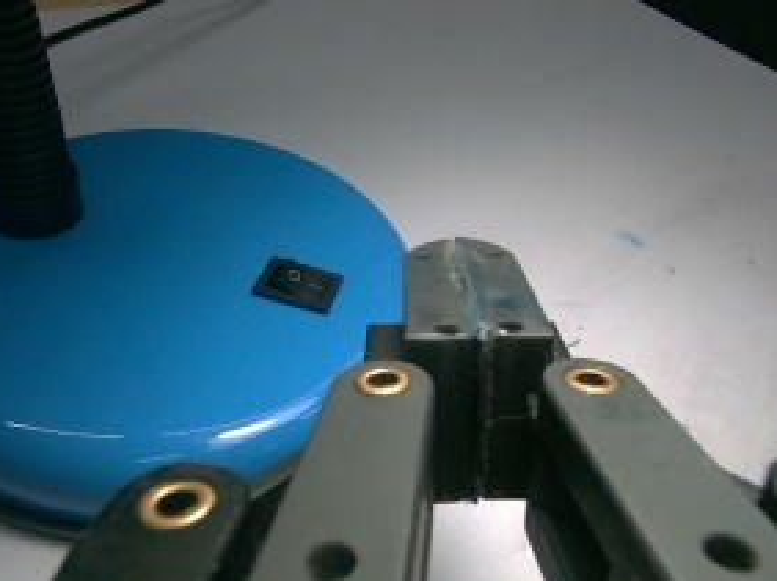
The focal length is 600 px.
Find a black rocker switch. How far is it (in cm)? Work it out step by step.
Pixel: (298, 284)
Edge pixels: (263, 274), (337, 296)
Size in pixels = sqrt((337 - 263)^2 + (296 - 274)^2) = 77 px
True size: about 2.1 cm
Depth = focal length * true size / size in pixels = 600 * 2.1 / 77 = 16.4 cm
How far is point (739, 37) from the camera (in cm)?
50.2
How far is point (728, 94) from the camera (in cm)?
41.2
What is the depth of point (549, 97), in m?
0.344
